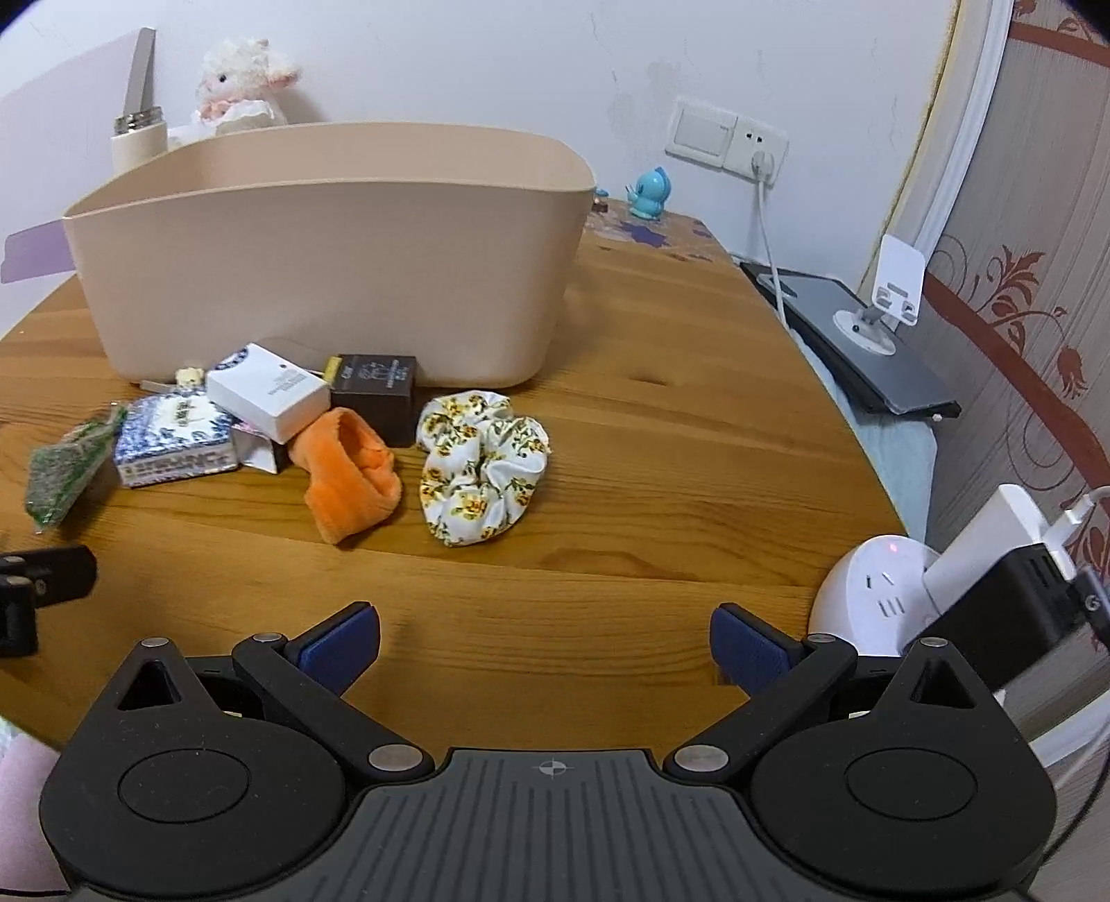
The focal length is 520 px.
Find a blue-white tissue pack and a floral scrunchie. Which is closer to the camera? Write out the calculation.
Blue-white tissue pack: at (173, 433), depth ~ 18.7 cm
Floral scrunchie: at (481, 465), depth ~ 21.3 cm
Comparison: 18.7 < 21.3
Closer: blue-white tissue pack
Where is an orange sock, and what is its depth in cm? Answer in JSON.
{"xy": [349, 472], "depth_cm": 18.4}
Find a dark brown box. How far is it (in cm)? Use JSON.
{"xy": [374, 388], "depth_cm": 21.6}
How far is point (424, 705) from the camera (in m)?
0.157
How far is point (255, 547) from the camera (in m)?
0.184
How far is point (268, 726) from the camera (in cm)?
5.7
